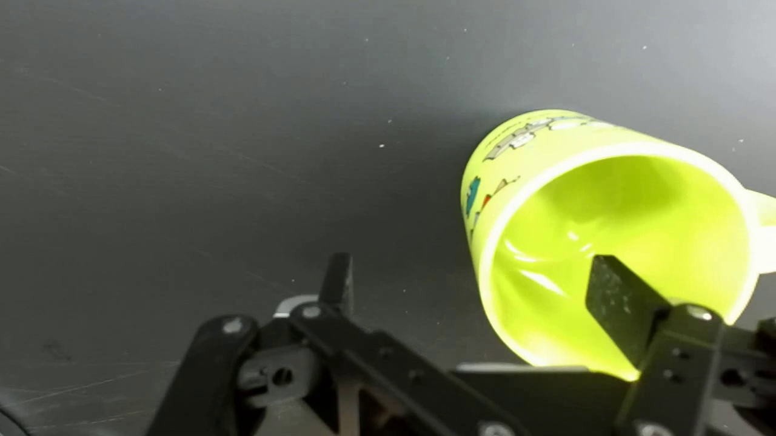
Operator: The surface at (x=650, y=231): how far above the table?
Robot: 51 millimetres.
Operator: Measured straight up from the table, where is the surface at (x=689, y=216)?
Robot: 74 millimetres.
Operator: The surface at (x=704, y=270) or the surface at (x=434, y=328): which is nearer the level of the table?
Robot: The surface at (x=434, y=328).
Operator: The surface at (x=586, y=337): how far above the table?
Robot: 76 millimetres.
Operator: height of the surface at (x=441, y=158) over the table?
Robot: 0 millimetres.
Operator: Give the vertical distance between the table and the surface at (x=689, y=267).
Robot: 77 millimetres.
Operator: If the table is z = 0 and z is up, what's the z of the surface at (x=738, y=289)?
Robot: 95 millimetres.
